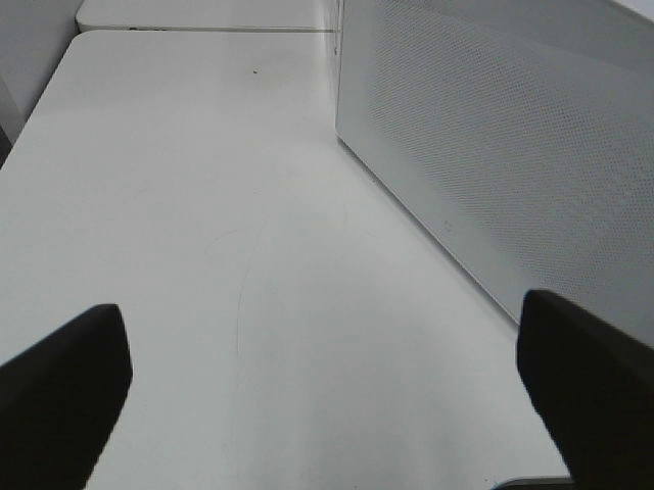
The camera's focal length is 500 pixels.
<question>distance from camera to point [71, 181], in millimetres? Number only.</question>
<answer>502</answer>
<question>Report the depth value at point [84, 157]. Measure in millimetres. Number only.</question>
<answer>526</answer>
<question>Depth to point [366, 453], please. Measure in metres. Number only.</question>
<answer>0.337</answer>
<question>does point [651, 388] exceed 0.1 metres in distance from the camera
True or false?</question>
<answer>False</answer>
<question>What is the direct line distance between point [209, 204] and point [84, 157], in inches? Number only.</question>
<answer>6.0</answer>
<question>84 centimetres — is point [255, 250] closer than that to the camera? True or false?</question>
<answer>True</answer>
